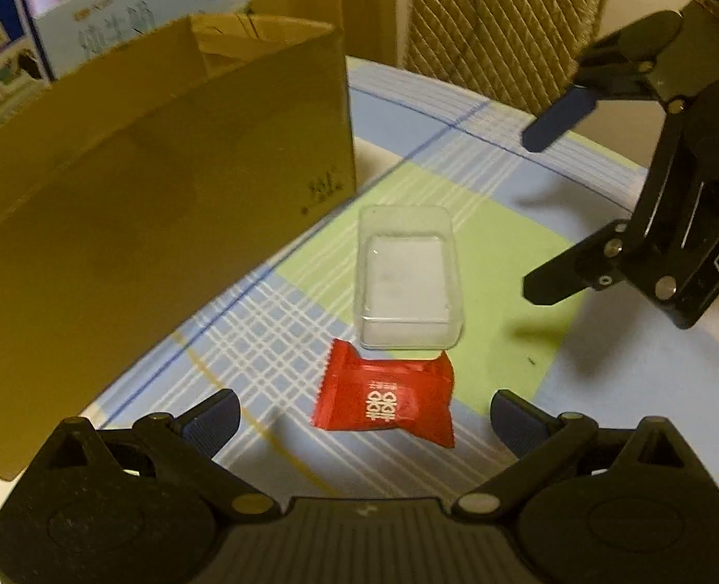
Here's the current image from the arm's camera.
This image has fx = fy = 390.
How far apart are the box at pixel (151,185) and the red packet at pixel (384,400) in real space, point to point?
~0.147 metres
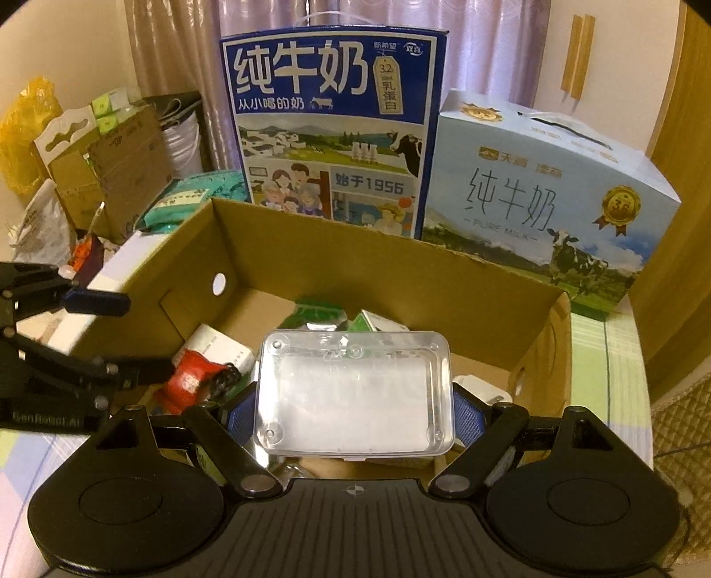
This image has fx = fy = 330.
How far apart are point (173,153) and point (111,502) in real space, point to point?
~1.422 metres
